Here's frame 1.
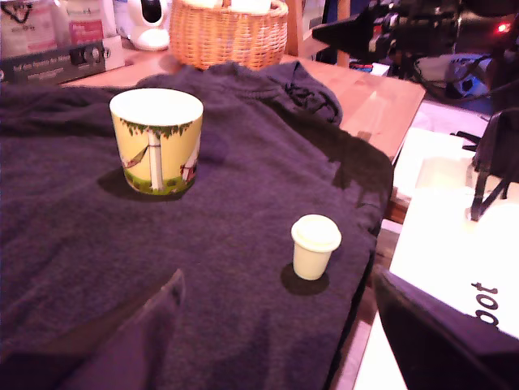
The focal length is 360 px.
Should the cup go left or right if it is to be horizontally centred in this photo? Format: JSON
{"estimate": "right"}

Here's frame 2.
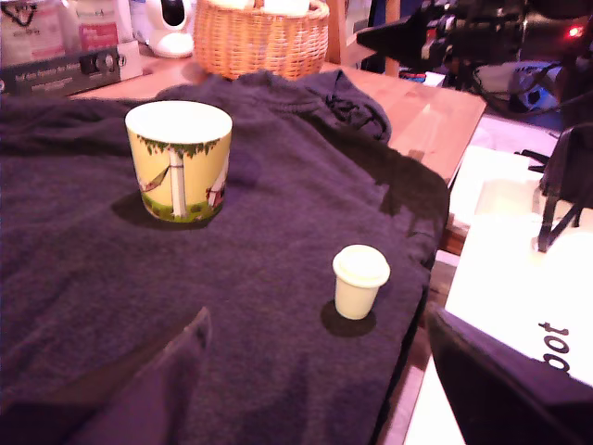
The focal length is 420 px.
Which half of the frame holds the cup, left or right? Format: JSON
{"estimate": "left"}

